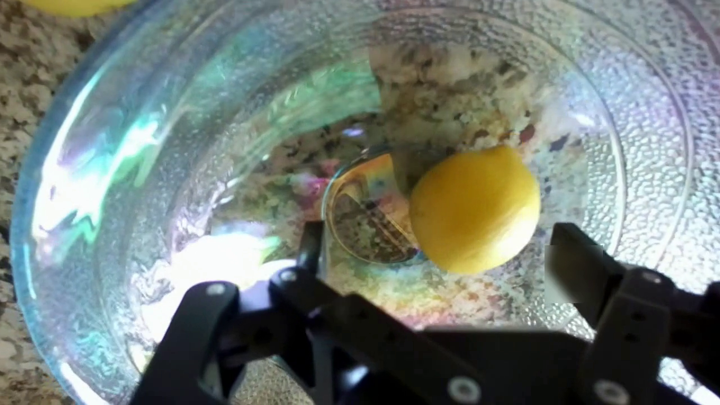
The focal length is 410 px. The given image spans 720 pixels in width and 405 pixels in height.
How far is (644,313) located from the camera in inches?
3.69

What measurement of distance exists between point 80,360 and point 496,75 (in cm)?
22.7

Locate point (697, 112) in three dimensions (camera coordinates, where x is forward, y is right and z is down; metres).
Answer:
(0.159, 0.129, -0.035)

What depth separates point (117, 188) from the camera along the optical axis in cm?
14.4

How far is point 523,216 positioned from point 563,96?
63mm

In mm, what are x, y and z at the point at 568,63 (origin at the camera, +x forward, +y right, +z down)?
(173, 86, -59)

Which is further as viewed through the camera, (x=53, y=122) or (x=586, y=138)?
(x=586, y=138)

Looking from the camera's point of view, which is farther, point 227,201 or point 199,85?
point 227,201

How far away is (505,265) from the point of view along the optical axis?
0.929ft

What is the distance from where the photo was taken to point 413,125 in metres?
0.22

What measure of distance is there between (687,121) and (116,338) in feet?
0.83

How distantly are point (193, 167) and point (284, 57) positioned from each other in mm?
76

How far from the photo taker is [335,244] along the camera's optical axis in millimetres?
260

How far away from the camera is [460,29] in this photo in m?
0.17

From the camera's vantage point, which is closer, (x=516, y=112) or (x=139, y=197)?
(x=139, y=197)

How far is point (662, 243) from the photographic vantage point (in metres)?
0.20

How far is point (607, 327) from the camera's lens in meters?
0.09

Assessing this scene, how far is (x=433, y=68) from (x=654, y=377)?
17.1 centimetres

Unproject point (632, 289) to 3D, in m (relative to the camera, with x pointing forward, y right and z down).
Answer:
(0.110, 0.072, 0.023)

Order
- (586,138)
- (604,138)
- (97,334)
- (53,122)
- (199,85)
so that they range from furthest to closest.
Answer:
1. (586,138)
2. (604,138)
3. (97,334)
4. (199,85)
5. (53,122)

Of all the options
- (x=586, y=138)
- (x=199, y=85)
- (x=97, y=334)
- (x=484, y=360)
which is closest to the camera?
(x=484, y=360)

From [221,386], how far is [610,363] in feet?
0.26

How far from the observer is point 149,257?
187 mm
